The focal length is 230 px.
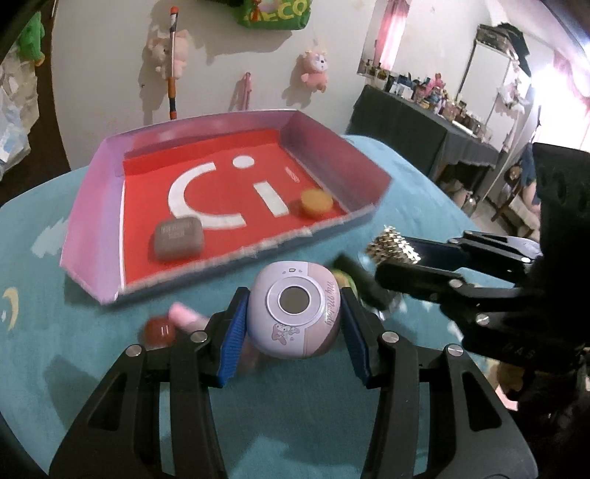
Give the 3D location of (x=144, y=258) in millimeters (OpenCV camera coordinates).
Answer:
(-143, 22, 185)

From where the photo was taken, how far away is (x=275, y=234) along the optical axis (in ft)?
0.775

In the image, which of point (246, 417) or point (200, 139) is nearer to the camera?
point (246, 417)

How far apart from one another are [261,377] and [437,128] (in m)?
1.210

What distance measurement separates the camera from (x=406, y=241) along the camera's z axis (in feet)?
0.456

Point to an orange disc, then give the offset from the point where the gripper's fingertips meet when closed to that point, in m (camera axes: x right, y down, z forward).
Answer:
[316,202], offset (0.027, -0.073, 0.127)

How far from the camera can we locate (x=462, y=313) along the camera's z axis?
0.272 feet

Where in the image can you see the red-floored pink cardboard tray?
[92,220]

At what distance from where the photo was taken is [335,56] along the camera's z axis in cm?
100.2

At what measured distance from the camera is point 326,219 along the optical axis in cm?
26.4

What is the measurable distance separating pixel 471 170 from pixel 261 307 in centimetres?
232.3

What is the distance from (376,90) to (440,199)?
115.6 cm

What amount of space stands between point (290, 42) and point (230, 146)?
102.1cm

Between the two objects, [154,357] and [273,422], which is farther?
[273,422]

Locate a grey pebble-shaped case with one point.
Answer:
(178, 237)

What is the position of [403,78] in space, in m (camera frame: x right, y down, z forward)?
(0.762, -1.088, 1.162)

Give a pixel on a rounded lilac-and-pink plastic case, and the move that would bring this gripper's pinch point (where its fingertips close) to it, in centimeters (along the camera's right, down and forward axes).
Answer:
(295, 309), offset (0.1, -0.1, -3.2)

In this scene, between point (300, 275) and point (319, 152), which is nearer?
point (300, 275)

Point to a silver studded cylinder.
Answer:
(392,248)

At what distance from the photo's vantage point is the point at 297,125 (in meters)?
0.353

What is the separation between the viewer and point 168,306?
16.3 centimetres

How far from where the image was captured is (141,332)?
142mm
